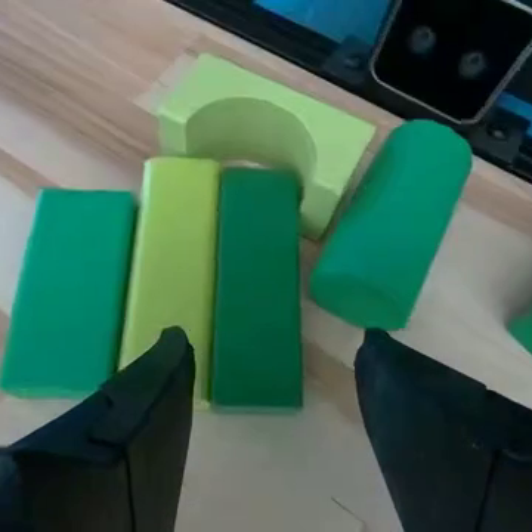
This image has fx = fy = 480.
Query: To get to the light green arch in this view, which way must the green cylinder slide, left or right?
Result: left
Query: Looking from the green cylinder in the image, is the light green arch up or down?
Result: up
